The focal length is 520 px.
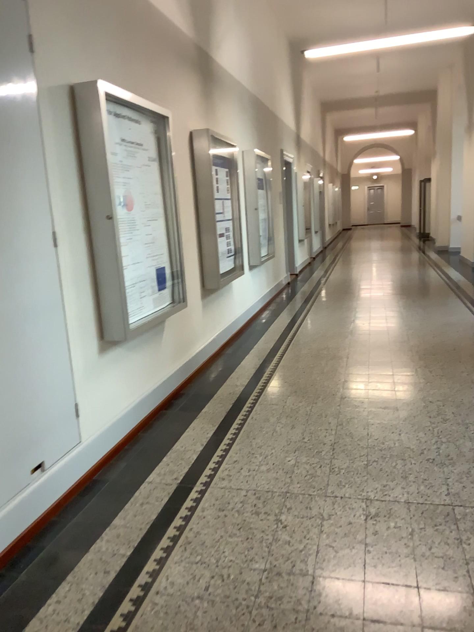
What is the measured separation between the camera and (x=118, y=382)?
11.2ft

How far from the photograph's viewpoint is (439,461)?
2.92 m

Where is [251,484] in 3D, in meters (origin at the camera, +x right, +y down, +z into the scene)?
(0.07, 0.91, 2.82)

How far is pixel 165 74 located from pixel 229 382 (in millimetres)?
2598

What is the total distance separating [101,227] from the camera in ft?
10.1

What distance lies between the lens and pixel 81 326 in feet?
9.78

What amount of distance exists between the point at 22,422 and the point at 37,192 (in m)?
1.11

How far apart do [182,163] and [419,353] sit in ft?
9.13

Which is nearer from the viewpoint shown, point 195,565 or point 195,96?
point 195,565

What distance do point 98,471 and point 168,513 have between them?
64 cm

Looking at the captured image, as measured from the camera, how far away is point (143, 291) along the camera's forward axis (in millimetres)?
3596

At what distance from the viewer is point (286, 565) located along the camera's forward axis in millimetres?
2176

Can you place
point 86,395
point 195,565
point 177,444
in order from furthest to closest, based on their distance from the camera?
point 177,444, point 86,395, point 195,565

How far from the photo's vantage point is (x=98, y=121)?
2955 mm

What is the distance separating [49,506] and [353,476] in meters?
1.58

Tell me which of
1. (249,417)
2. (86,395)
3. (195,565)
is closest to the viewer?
(195,565)

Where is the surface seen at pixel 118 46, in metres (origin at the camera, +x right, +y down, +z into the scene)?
(-0.79, -1.76, 3.45)

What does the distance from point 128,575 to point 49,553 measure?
1.39 feet

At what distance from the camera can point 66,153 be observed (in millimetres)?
2828

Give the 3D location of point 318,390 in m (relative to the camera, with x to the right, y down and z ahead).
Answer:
(0.64, 0.60, 4.16)

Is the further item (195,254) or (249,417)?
(195,254)

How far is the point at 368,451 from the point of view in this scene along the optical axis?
3.10m

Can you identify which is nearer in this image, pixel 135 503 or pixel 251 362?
pixel 135 503
